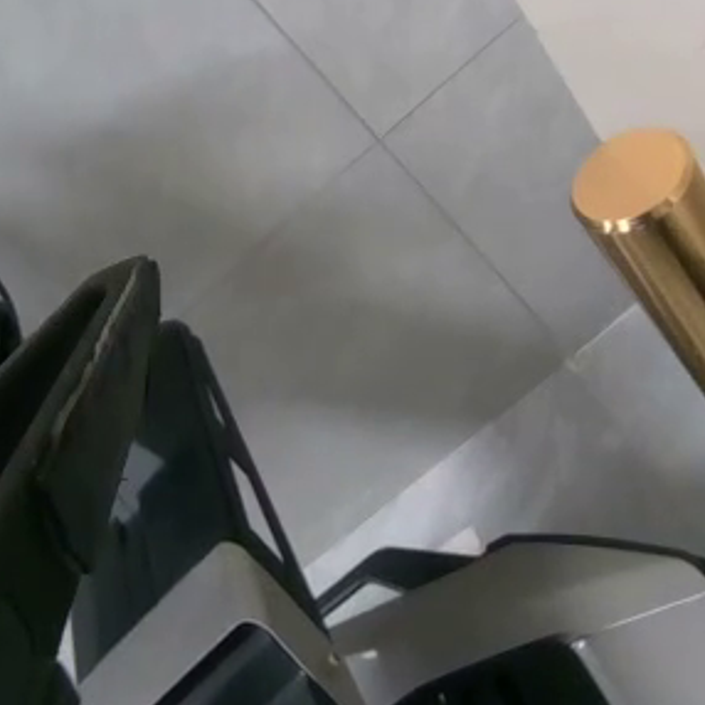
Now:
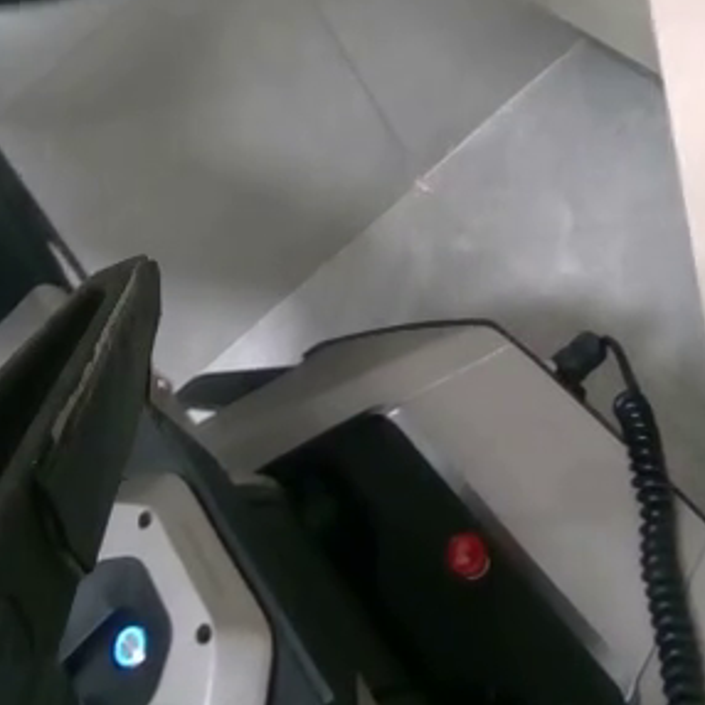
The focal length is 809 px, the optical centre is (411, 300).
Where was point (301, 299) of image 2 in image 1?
[448, 471]
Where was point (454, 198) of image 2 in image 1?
[604, 386]
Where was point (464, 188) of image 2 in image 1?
[615, 376]
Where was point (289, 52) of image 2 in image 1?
[426, 257]
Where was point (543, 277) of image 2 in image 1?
[693, 497]
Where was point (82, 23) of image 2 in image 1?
[221, 254]
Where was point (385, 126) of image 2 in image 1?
[531, 312]
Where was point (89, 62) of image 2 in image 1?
[229, 285]
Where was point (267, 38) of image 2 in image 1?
[402, 248]
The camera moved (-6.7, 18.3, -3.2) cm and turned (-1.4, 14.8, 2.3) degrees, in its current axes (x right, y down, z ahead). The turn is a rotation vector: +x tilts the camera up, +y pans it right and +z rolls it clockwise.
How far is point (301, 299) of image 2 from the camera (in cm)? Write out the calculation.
In image 1: (448, 471)
Lens distortion: small
Without the rotation = (448, 471) rotated by (1.4, -14.8, -2.3) degrees = (243, 456)
Disparity in y = 456 - 299 = 157 px
Pixels from centre = 456 - 300 = 156 px
Depth = (focal length * move down - pixels from centre * move ahead) / disparity = (809 * 18.3 - 156 * (-3.2)) / 157 = (14804.7 - (-499.2)) / 157 = 15303.9 / 157 = 97.5 cm
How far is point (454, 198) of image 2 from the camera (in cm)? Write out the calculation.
In image 1: (604, 386)
Lens distortion: small
Without the rotation = (604, 386) rotated by (1.4, -14.8, -2.3) degrees = (394, 360)
Disparity in y = 360 - 198 = 162 px
Pixels from centre = 360 - 300 = 60 px
Depth = (focal length * move down - pixels from centre * move ahead) / disparity = (809 * 18.3 - 60 * (-3.2)) / 162 = (14804.7 - (-192)) / 162 = 14996.7 / 162 = 92.6 cm
